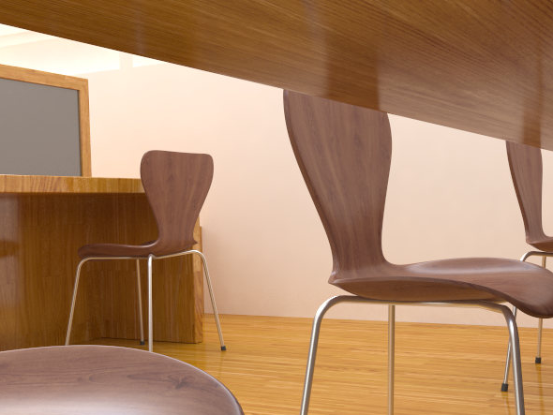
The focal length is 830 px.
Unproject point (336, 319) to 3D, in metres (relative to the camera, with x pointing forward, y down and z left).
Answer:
(3.60, 0.49, -0.26)

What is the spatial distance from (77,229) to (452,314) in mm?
1530

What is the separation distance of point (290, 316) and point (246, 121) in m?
0.91

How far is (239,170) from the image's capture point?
152 inches

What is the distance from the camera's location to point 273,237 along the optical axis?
3.78 meters

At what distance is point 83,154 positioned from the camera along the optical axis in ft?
10.8

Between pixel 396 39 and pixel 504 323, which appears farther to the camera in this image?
pixel 504 323

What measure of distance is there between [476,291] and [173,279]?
2132 mm

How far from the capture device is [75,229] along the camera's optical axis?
3.19 meters

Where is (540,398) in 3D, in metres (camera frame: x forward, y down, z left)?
(2.05, 0.48, -0.66)

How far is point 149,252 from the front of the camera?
2.68 m

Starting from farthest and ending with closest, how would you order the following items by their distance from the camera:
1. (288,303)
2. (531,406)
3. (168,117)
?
1. (168,117)
2. (288,303)
3. (531,406)

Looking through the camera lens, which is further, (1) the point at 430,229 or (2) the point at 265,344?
(1) the point at 430,229

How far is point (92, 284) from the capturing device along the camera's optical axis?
326 cm

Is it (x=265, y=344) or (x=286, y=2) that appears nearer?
(x=286, y=2)

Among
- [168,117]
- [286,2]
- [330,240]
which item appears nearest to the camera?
[286,2]

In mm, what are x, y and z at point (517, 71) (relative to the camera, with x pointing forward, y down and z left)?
(385, -63, -112)

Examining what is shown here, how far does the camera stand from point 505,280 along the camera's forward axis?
1334mm

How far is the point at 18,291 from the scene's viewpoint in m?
2.93

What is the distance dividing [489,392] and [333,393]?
1.34 ft

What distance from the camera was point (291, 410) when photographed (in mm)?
2013

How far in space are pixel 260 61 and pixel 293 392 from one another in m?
1.94

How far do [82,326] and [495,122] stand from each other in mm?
2780
